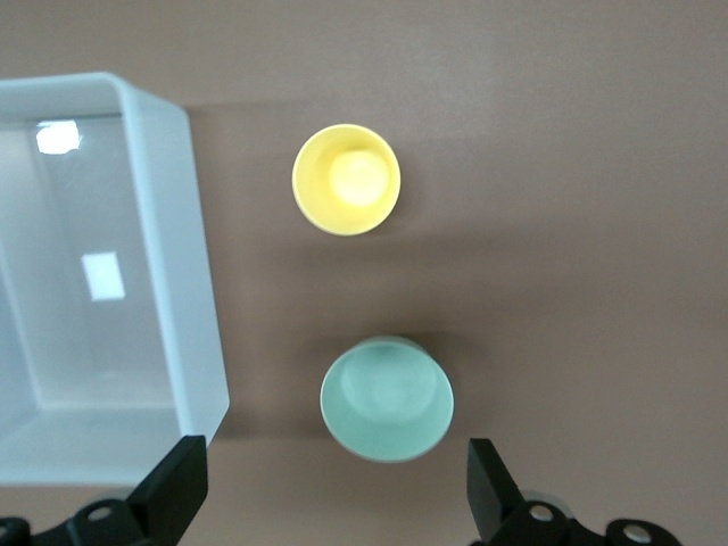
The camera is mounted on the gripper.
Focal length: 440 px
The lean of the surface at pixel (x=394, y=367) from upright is 88°.
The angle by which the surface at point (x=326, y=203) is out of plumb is 9°.
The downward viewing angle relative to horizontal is 74°.
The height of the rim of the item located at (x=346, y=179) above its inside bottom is 0.08 metres.
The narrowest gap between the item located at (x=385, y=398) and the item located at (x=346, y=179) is 0.11 metres.
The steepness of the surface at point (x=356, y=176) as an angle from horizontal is 1°.
